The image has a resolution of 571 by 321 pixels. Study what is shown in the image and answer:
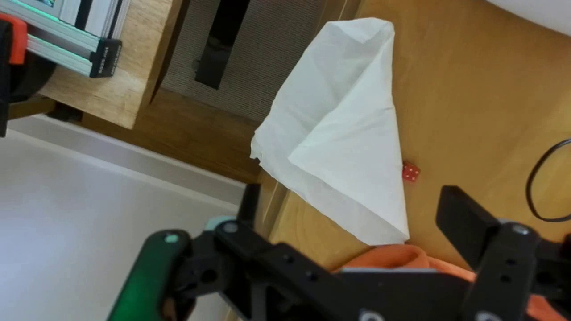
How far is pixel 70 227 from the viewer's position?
2.372 feet

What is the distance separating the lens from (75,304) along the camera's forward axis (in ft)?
1.902

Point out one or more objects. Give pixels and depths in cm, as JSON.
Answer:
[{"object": "small red die", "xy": [411, 172], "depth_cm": 33.5}, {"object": "napkin", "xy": [348, 138], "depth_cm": 31.6}]

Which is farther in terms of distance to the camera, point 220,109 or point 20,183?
point 220,109

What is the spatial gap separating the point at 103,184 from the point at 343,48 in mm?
818

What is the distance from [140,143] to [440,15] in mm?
1024

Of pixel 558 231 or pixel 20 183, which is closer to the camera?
pixel 558 231

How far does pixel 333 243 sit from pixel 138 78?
27.3 cm

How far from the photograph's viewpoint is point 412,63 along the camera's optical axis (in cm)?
31.7

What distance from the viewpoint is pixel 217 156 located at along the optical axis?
1.125 m

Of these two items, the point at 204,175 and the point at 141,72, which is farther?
the point at 204,175

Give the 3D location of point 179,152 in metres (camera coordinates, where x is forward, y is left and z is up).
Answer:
(1.116, 0.367, 0.032)

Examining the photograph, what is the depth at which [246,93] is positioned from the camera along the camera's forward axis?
1051mm

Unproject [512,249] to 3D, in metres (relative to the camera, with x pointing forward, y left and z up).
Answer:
(0.097, -0.066, -0.026)

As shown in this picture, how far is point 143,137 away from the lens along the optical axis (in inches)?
43.15

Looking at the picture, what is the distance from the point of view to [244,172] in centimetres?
114.7

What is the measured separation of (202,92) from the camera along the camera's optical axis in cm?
104.8

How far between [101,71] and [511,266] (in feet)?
1.116
